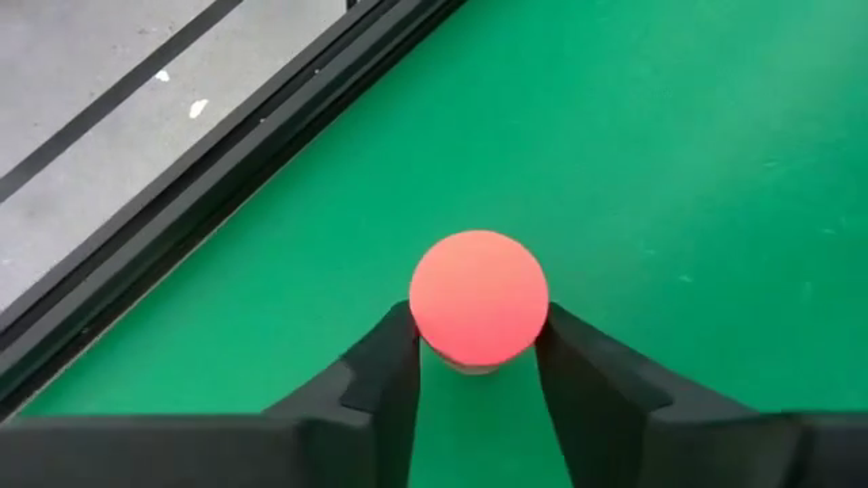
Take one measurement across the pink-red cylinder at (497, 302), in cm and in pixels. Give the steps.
True span ≈ 2.8 cm
Edge pixels: (410, 302), (548, 302)
Span in the image = 548 − 410 = 138 px
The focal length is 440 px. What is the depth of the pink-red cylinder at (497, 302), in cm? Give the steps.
Distance = focal length × true span / span in the image = 440 × 2.8 / 138 = 8.9 cm
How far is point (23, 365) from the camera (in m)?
0.15
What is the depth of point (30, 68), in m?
1.34
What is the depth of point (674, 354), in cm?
14.0
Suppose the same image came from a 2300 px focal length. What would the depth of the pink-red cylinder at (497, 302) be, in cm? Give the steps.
Distance = focal length × true span / span in the image = 2300 × 2.8 / 138 = 46.7 cm
